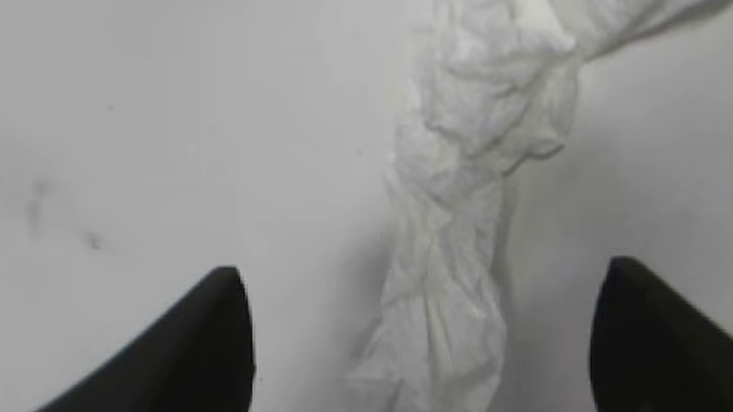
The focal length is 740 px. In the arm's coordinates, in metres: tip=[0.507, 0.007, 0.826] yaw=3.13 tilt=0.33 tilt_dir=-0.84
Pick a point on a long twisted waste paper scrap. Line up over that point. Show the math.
Long twisted waste paper scrap: pixel (464, 242)
Where the gripper would land: (459, 259)
Gap right in the image ≈ 0.001 m
Gap up in the image ≈ 0.003 m
Image right, in the arm's axes = (cos(yaw), sin(yaw)) = (cos(3.13), sin(3.13)) = (-1.000, 0.012)
Image up, in the arm's axes = (-sin(yaw), cos(yaw)) = (-0.012, -1.000)
Move = gap right × image right + gap up × image up = 0.001 × (-1.000, 0.012) + 0.003 × (-0.012, -1.000) = (-0.001, -0.003) m
Goal = tip + move = (0.507, 0.007) + (-0.001, -0.003) = (0.506, 0.004) m
Length of the move = √((-0.001)² + (-0.003)²) = 0.003 m
Lined up to begin with (within 0.02 m)? 0.003 < 0.02, so yes
